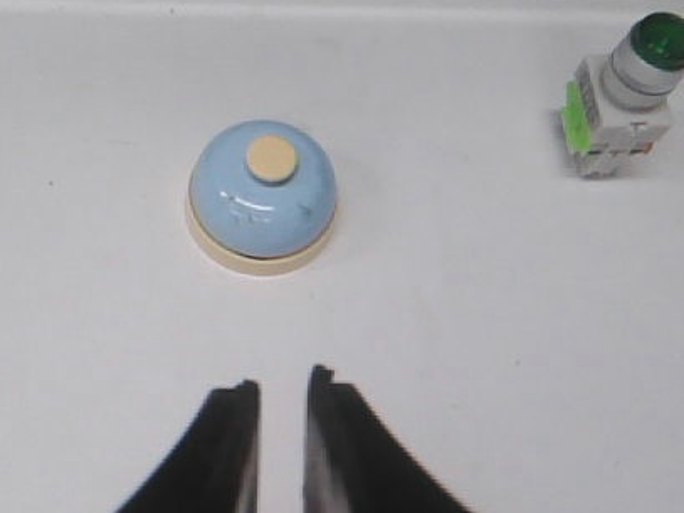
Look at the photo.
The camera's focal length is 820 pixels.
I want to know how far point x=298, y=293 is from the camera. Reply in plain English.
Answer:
Roughly 33.7 cm from the viewpoint.
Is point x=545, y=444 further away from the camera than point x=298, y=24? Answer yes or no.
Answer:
no
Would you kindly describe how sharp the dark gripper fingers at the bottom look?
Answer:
The gripper fingers look blurry and out of focus.
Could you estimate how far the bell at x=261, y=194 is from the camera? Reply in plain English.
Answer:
Looks like 31.4 cm.
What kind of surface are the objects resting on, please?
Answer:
A plain, whitish flat surface
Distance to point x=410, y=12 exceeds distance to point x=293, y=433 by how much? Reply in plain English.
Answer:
About 9.8 cm further away.
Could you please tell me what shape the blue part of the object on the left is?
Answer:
It is a rounded dome.
